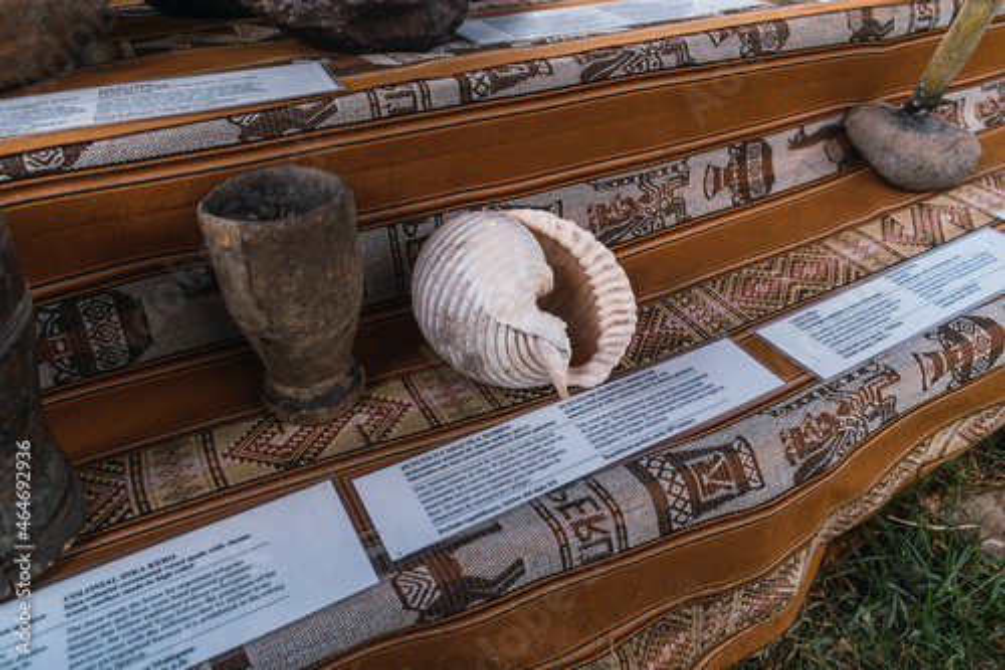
What's the camera's distance to the surface at column 364, row 125, in cm? Format: JSON

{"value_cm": 66.9}

Depth order question: does the clay pot seen at column 292, row 282 come after the white information card seen at column 555, row 445 going away from the camera? Format: JSON

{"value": false}

Give me the depth of the white conch shell. Answer in cm. Format: JSON

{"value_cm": 59.5}

